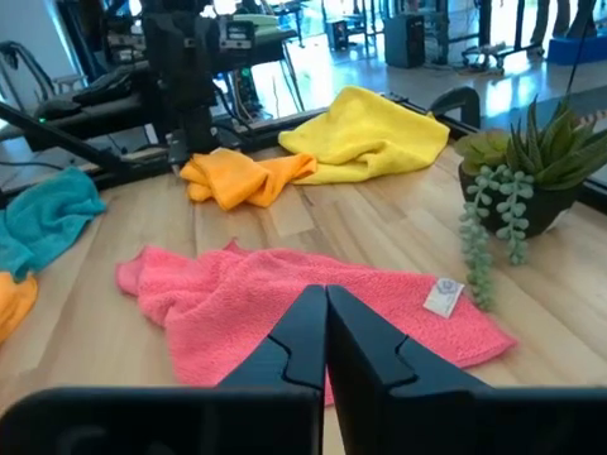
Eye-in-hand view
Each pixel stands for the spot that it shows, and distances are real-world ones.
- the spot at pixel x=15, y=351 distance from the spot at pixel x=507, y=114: 352.6 cm
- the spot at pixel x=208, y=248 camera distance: 46.1 cm
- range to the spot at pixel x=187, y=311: 32.6 cm
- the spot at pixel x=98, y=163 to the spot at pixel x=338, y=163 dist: 40.3 cm
